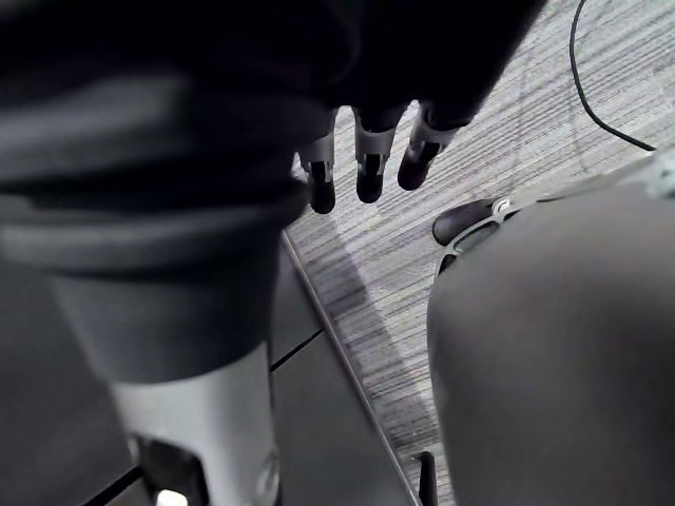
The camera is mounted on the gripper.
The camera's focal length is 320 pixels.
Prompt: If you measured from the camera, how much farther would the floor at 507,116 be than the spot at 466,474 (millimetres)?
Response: approx. 435 mm

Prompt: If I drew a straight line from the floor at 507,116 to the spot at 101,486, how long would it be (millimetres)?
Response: approx. 658 mm

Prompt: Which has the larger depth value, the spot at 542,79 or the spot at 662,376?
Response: the spot at 542,79

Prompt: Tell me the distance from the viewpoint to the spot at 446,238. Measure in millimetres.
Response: approx. 576 mm

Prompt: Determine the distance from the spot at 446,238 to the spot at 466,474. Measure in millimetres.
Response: approx. 522 mm

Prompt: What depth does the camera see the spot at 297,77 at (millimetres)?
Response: approx. 63 mm

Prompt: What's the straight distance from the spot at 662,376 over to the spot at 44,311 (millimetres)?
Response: approx. 231 mm

